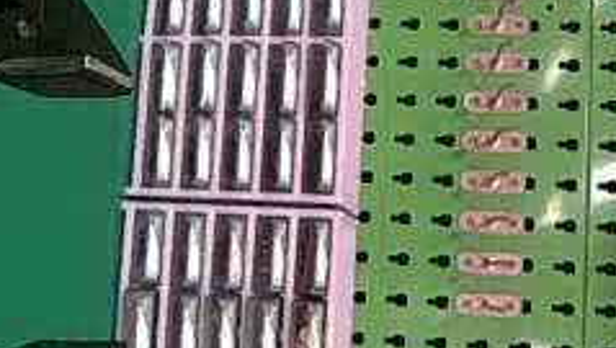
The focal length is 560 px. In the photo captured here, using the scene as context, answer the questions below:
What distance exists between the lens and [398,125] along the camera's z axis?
0.701 meters

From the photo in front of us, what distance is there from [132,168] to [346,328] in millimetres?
286

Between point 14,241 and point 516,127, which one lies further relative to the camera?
point 516,127

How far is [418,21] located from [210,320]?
0.456 meters

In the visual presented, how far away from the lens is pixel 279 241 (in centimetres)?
54.1

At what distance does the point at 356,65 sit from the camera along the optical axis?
64.7cm

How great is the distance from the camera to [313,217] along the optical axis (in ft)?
1.787

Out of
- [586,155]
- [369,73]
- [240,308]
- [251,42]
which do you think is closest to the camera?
[240,308]

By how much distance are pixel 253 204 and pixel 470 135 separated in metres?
0.288

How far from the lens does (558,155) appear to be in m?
0.655

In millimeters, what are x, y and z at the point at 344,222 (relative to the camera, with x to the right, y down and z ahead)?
(38, 51, 572)

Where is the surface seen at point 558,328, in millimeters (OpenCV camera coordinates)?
(297, 183, 622)

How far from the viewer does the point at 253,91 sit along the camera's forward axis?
57.8 cm

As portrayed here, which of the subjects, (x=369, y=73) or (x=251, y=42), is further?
(x=369, y=73)

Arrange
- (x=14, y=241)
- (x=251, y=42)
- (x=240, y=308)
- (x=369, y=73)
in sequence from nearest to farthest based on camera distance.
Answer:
(x=14, y=241) → (x=240, y=308) → (x=251, y=42) → (x=369, y=73)

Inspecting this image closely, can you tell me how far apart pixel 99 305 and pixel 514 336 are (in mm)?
456

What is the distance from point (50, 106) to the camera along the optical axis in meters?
0.483

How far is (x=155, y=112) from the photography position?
1.964 ft

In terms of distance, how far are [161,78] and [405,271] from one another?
0.353m

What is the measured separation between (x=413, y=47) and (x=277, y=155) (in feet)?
0.854

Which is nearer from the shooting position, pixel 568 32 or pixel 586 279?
pixel 586 279

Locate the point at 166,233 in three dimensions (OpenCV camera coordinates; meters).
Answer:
(-0.139, 0.060, 0.569)

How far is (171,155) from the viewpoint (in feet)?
1.925
